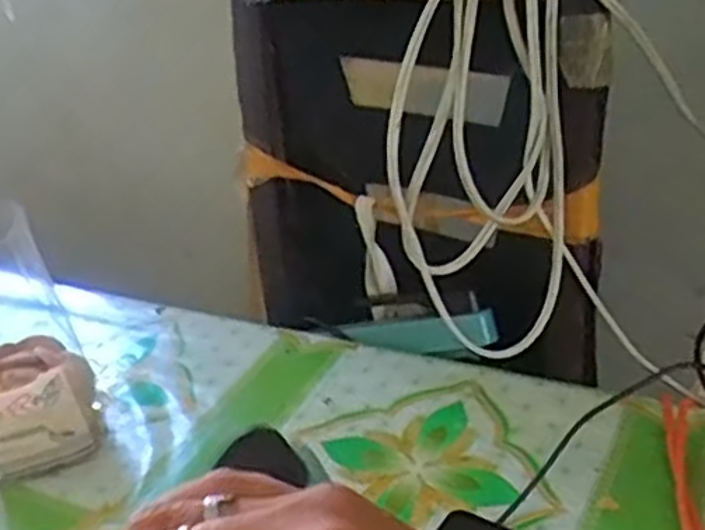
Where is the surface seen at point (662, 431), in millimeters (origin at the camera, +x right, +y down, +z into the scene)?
(210, 113, 593)

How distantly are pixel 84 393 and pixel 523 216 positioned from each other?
34.1 cm

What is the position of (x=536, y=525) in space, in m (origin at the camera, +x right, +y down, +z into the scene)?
(0.114, 0.160, 0.544)

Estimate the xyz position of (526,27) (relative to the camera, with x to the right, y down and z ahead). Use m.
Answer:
(0.110, -0.150, 0.548)

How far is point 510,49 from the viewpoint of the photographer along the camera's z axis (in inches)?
22.51

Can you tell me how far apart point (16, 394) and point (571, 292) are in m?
0.389

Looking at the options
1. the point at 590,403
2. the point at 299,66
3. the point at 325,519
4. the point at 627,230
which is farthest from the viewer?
the point at 627,230

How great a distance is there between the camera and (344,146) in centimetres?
75.4

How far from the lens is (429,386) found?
67.2 cm

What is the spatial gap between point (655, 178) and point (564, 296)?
190 millimetres

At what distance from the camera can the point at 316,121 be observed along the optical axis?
0.751 m

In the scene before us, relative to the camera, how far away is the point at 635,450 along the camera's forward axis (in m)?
0.582

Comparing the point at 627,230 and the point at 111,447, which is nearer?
the point at 111,447

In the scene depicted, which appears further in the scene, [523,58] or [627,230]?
[627,230]

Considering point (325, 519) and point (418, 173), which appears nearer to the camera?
point (325, 519)

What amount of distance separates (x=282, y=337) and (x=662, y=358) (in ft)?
1.612

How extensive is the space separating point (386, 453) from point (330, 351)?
0.446 feet

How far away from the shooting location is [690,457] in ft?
1.874

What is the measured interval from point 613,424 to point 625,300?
1.282 ft

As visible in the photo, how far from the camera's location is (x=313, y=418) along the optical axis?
65.9cm

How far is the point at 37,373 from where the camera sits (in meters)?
0.642

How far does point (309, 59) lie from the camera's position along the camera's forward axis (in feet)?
2.358

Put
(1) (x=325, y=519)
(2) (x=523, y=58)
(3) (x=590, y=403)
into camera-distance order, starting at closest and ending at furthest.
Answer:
(1) (x=325, y=519) → (2) (x=523, y=58) → (3) (x=590, y=403)
